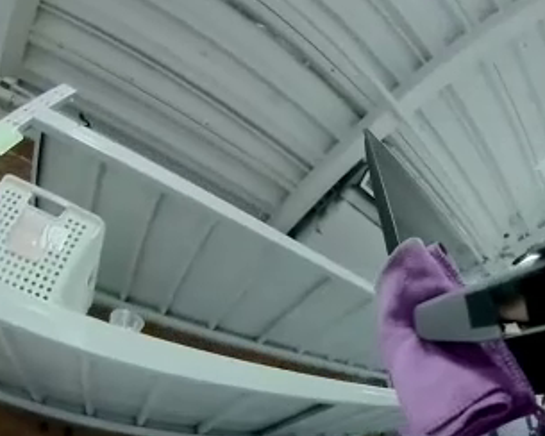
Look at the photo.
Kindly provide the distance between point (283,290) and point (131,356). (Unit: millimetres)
around 640 mm

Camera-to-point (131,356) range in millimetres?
around 375 mm

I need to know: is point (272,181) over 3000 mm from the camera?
no

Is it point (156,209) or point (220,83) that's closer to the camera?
point (156,209)

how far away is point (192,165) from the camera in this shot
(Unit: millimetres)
around 1874 mm

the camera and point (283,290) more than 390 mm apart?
yes

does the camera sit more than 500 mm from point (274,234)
yes

